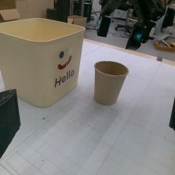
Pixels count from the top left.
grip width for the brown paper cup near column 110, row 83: 5.8 centimeters
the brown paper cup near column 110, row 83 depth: 32.4 centimeters
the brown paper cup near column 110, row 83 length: 9.9 centimeters
